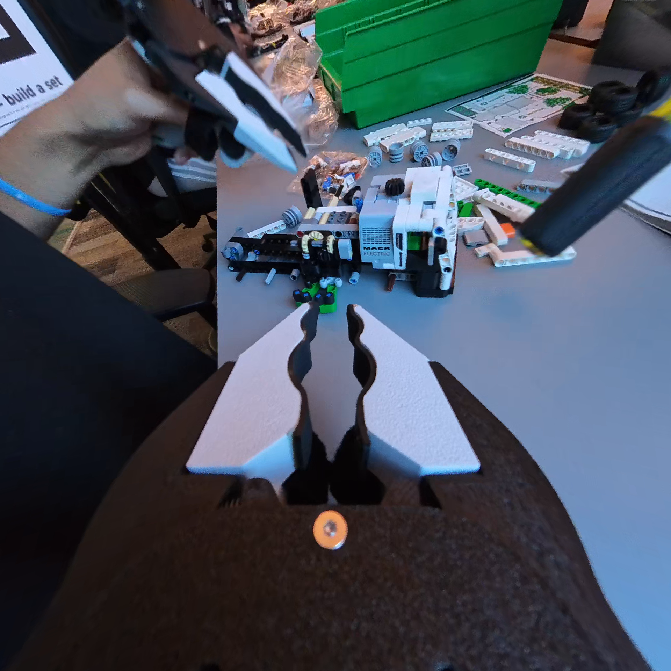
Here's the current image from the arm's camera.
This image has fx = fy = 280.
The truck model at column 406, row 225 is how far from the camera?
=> 17.6 cm
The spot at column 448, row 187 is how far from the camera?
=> 18.5 cm
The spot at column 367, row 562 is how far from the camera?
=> 4.6 cm
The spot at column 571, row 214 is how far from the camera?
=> 15.0 cm
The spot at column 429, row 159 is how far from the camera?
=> 30.1 cm
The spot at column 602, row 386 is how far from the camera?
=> 16.1 cm
